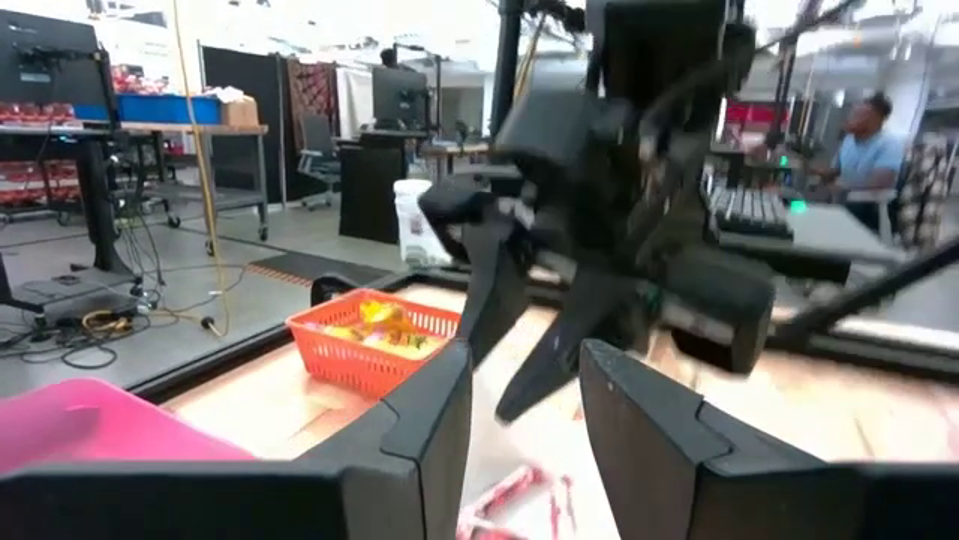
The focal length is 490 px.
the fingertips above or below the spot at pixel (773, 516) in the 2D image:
above
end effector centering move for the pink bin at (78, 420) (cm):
left by 28, down by 14
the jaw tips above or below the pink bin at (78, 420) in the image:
above
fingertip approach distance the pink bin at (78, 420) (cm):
17
